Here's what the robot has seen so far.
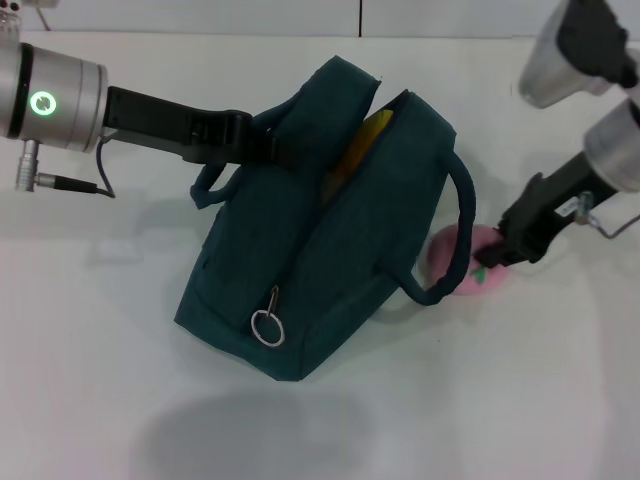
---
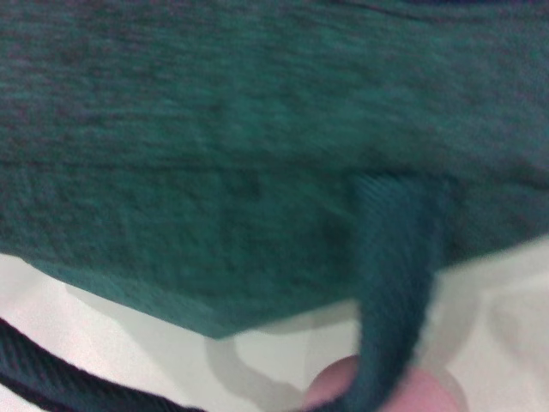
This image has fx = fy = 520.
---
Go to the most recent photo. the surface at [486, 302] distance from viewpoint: 23.7 cm
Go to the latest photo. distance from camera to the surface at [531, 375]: 22.2 cm
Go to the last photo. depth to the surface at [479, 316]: 23.5 cm
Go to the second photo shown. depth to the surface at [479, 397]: 22.0 cm
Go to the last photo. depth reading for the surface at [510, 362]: 22.5 cm
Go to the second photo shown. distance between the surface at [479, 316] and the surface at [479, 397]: 3.5 cm
